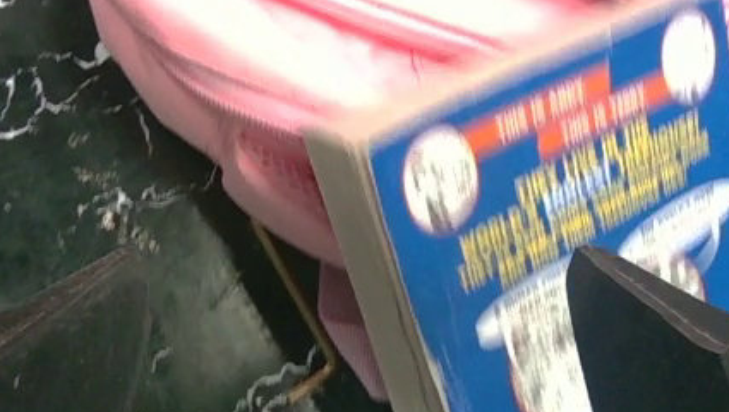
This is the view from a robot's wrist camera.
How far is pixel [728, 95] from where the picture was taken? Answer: It's roughly 8.8 in from the lens.
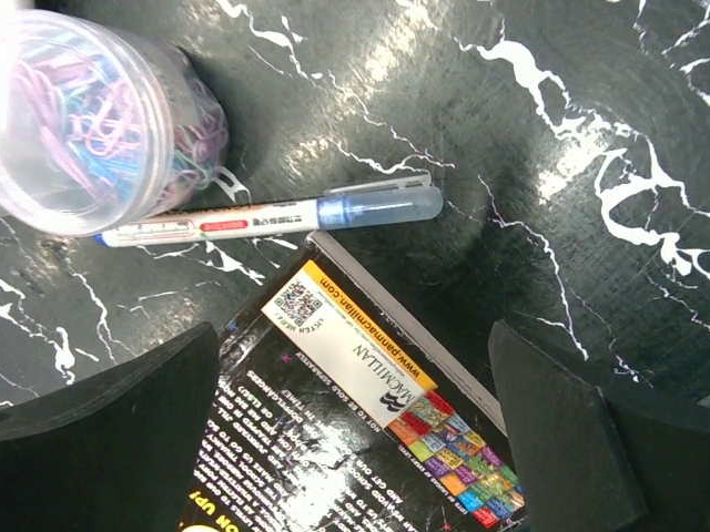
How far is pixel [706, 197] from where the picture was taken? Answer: It's roughly 6.3 in from the lens.
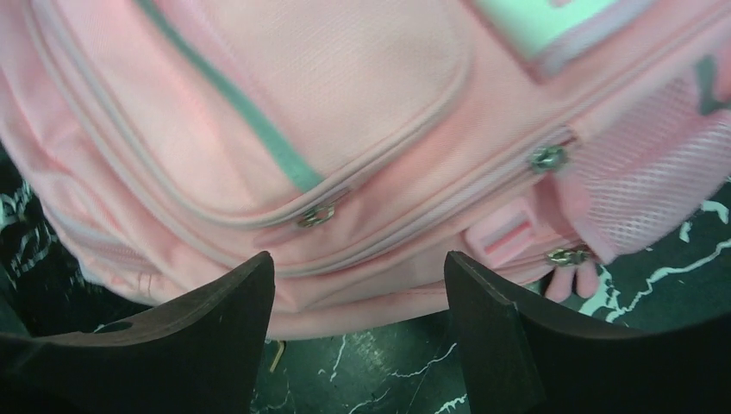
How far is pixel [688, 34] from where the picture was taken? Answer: It's roughly 5.8 in from the lens.
